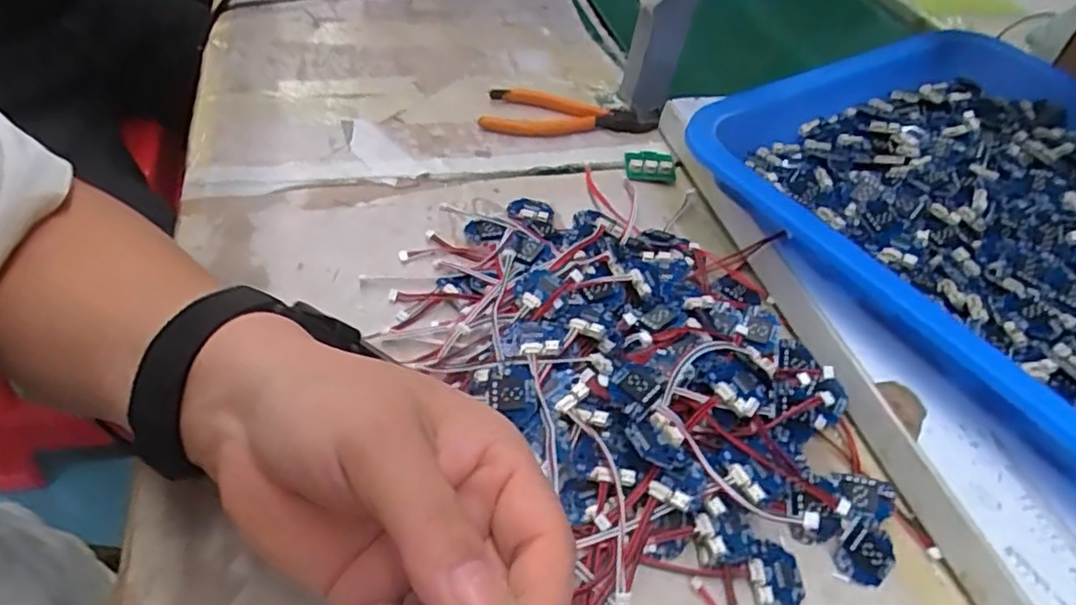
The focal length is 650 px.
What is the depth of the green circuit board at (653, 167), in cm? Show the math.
Edges: (624, 164), (675, 169)
Actual span parallel to the image plane ≈ 3.6 cm
Span in the image = sqrt((675 - 624)^2 + (169 - 164)^2) = 51 px
Distance from the camera = focal length * actual span / span in the image = 650 * 3.6 / 51 = 45.9 cm
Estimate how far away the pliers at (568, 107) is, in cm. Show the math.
Edges: (480, 116), (655, 129)
Actual span parallel to the image plane ≈ 13.0 cm
Span in the image = sqrt((655 - 480)^2 + (129 - 116)^2) = 175 px
Distance from the camera = focal length * actual span / span in the image = 650 * 13.0 / 175 = 48.3 cm
